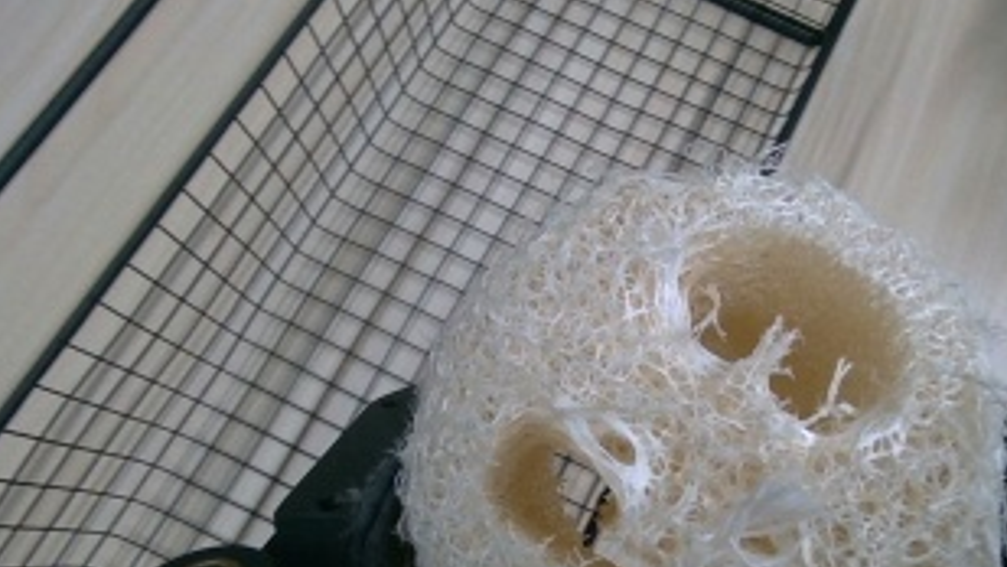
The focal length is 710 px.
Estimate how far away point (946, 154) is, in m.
0.301
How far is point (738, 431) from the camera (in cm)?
6.5
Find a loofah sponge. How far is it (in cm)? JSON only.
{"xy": [705, 369], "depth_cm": 6.7}
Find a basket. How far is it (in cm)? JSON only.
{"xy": [431, 115], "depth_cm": 29.0}
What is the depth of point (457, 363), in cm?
6.9
